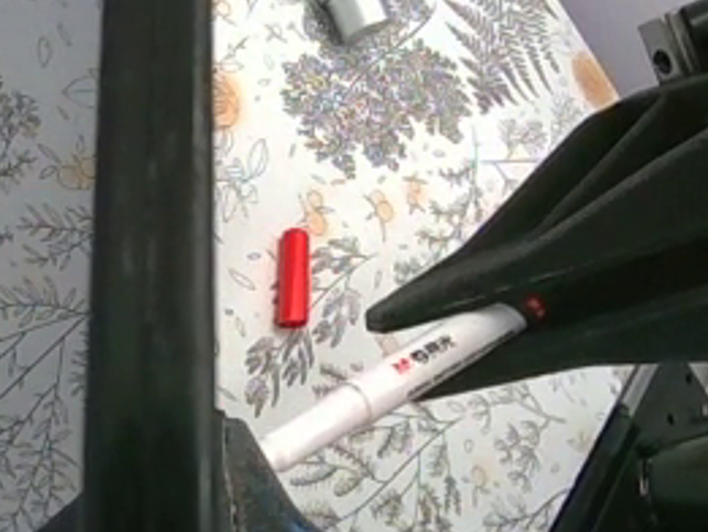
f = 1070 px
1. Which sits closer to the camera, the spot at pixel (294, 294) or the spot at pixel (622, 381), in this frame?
spot at pixel (294, 294)
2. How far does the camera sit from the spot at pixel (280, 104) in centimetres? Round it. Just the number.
46
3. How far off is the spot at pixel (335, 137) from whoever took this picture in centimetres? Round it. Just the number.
48
